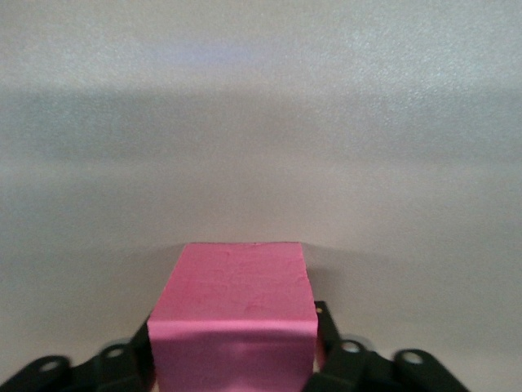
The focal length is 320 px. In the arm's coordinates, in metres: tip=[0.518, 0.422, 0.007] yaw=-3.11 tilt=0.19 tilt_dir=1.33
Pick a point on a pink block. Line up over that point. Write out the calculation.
Pink block: at (232, 322)
Spot straight below the gripper: (243, 301)
Gap right in the picture ≈ 0.003 m
Gap up in the picture ≈ 0.032 m (measured parallel to the ground, though from here the point appears below the landing spot)
Picture right, in the arm's axes = (cos(yaw), sin(yaw)) = (cos(-3.11), sin(-3.11)) = (-1.000, -0.032)
Picture up, in the arm's axes = (-sin(yaw), cos(yaw)) = (0.032, -1.000)
Move = gap right × picture right + gap up × picture up = 0.003 × (-1.000, -0.032) + 0.032 × (0.032, -1.000) = (-0.002, -0.032) m
Target = tip + move = (0.518, 0.422) + (-0.002, -0.032) = (0.516, 0.390) m
Length of the move = √((-0.002)² + (-0.032)²) = 0.032 m
Lined up before the move (within 0.02 m)? 0.032 ≥ 0.02, so no
